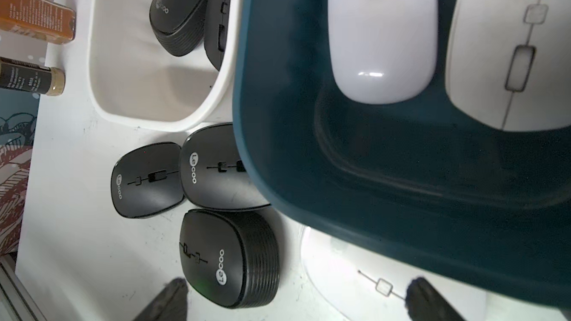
1. Which direction, right or left, do you sweep the black mouse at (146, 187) to get it farther from the gripper, as the camera sees it?
left
2. If this photo were mirrored left to right, would the part of the teal bin at (566, 219) end up on the left half?
yes
